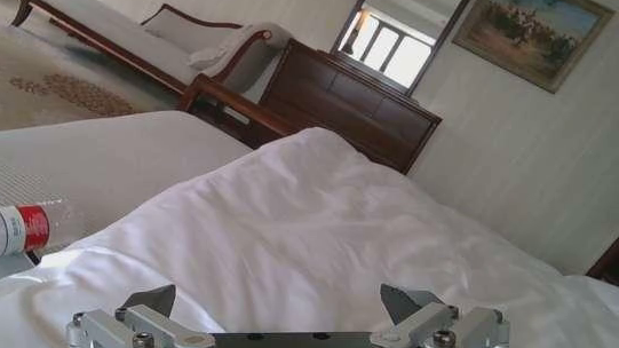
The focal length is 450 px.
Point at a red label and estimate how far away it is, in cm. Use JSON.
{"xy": [32, 213], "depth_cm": 59.0}
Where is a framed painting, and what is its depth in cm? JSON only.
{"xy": [529, 24], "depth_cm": 313.3}
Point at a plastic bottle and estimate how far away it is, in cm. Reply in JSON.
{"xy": [15, 229], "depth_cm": 56.2}
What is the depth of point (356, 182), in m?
1.19
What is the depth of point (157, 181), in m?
1.05
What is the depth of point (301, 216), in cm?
73.4
